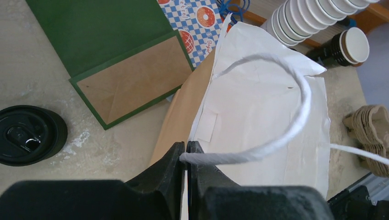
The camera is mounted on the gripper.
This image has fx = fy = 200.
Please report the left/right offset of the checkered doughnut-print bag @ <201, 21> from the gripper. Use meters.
Right by 0.017 meters.
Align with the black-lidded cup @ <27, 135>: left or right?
Left.
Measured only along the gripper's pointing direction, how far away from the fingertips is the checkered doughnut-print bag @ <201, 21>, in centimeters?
35.4 centimeters.
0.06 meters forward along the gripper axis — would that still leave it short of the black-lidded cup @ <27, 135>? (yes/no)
Yes.
